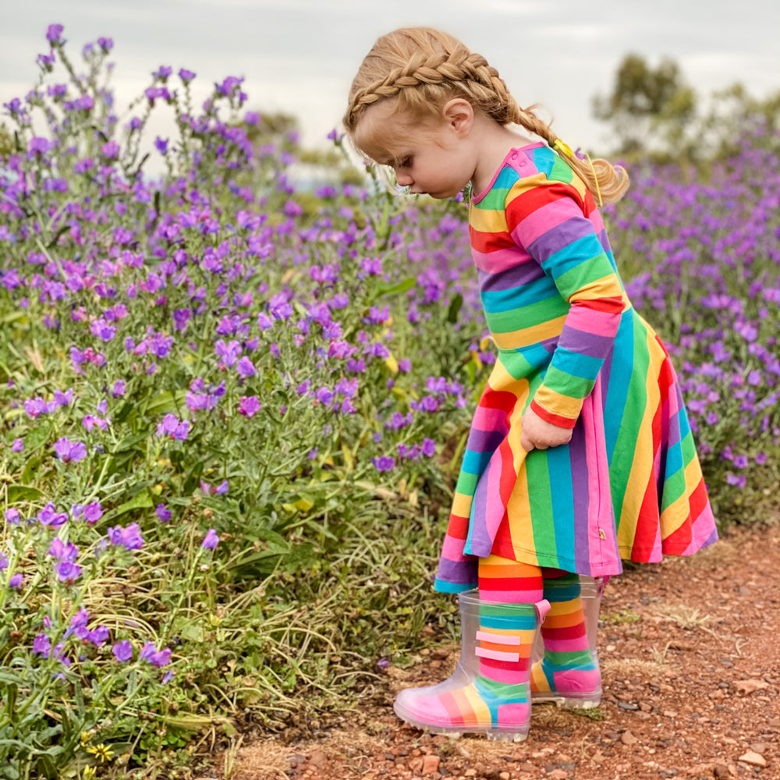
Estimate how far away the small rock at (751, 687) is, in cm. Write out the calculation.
Edge pixels: (734, 688), (769, 684)
Physical size: about 8.5 cm
Apparent size = sqrt((769 - 734)^2 + (688 - 684)^2) = 35 px
Focal length: about 1010 px
Depth = focal length * physical size / apparent size = 1010 * 8.5 / 35 = 245.3 cm
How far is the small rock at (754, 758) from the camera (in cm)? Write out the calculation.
Edge pixels: (739, 756), (766, 765)
Physical size: about 6.0 cm
Apparent size = sqrt((766 - 739)^2 + (765 - 756)^2) = 28 px
Depth = focal length * physical size / apparent size = 1010 * 6.0 / 28 = 216.4 cm
